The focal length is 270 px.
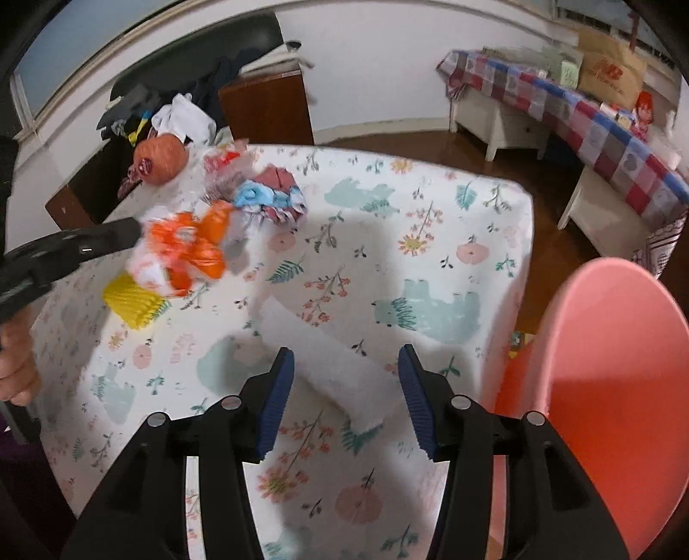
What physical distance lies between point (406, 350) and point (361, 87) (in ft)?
4.585

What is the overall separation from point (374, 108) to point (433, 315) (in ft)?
4.604

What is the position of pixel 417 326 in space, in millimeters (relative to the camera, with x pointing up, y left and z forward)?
(-24, -41, 148)

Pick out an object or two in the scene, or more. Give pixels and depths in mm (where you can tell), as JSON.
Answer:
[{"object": "pink bucket", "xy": [603, 388]}, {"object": "yellow sponge", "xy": [129, 297], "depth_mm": 166}, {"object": "white rolled tissue", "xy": [327, 358], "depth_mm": 138}, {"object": "wrapper", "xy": [181, 254], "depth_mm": 121}]

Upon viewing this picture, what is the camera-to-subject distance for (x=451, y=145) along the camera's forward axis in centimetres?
118.9

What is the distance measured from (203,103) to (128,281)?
0.653m

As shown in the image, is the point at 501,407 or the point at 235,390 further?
the point at 235,390

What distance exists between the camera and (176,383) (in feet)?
0.462

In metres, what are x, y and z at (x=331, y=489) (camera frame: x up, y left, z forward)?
(-0.100, 0.007, 0.101)

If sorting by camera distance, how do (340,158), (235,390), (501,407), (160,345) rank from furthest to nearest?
(340,158)
(160,345)
(235,390)
(501,407)

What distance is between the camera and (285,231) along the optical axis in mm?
206

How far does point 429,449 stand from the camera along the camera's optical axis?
0.065 m

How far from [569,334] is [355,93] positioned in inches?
54.32

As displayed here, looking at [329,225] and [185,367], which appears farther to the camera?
[329,225]

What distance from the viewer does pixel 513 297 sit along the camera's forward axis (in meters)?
0.141

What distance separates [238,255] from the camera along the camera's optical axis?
0.198m

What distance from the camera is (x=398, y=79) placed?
1.045m

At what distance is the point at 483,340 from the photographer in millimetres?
129
